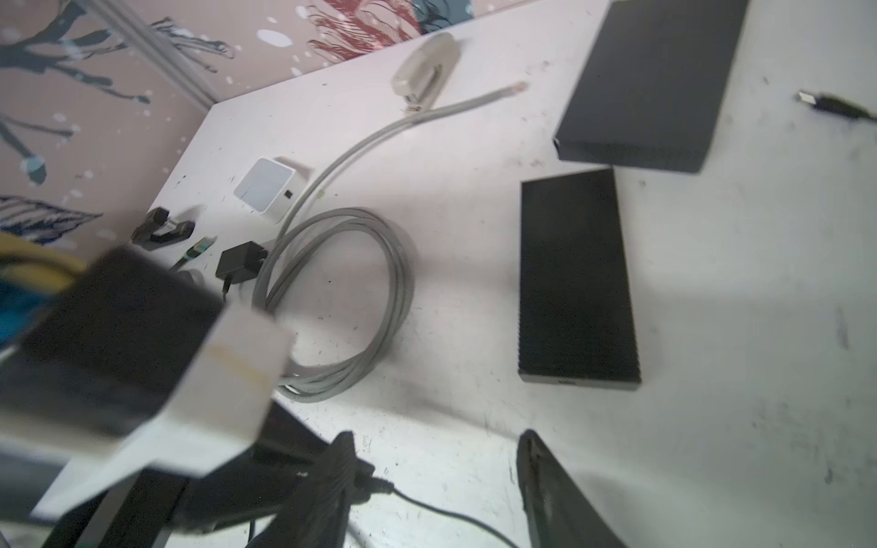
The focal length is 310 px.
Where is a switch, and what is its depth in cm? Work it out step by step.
Pixel: (577, 280)
Edges: (554, 177), (581, 385)
Size in pixels = sqrt((581 - 554)^2 + (385 - 177)^2) = 210 px
True size ≈ 14.0 cm
Depth = focal length * true size / size in pixels = 310 * 14.0 / 210 = 20.7 cm
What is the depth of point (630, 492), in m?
0.17
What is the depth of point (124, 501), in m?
0.10
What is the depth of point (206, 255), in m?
0.44
